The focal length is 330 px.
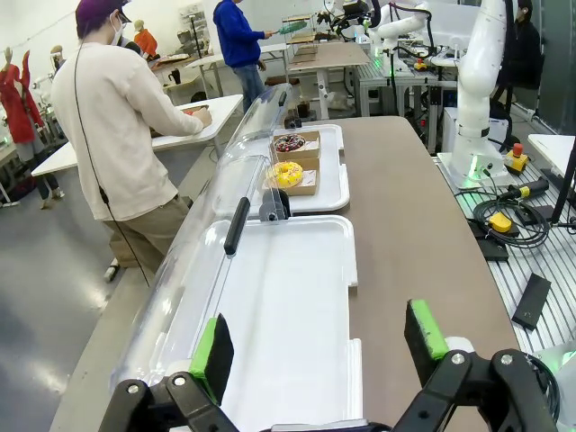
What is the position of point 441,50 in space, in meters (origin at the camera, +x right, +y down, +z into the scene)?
(1.309, -1.434, 2.285)

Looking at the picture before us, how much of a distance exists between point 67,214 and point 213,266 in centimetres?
314.9

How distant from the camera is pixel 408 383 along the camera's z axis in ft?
1.234

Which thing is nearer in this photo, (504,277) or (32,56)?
(504,277)

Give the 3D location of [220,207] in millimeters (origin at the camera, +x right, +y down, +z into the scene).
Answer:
(-86, -17, 416)

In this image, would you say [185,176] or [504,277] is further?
[185,176]

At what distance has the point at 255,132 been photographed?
63.0cm

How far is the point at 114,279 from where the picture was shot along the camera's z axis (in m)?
1.913

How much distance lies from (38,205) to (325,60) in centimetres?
345.7

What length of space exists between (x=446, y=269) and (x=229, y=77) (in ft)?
13.407

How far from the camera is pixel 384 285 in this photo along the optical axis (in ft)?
1.689

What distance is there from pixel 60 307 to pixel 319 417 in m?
2.120

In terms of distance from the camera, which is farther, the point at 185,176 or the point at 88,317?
the point at 185,176

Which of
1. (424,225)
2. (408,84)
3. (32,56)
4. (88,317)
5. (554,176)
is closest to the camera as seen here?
(424,225)

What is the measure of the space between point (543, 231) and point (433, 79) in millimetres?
1845

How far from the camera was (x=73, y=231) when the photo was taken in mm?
2459

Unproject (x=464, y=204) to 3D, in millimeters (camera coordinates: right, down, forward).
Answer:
(529, -46, 870)

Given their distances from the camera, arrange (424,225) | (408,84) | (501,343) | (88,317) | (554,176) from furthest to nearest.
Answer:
(408,84)
(88,317)
(554,176)
(424,225)
(501,343)

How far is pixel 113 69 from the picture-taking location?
2.422 ft

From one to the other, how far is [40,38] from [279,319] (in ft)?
20.551

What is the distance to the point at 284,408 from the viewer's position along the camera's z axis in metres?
0.371

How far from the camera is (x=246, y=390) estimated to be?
1.308 feet

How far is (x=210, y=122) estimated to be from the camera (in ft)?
4.271
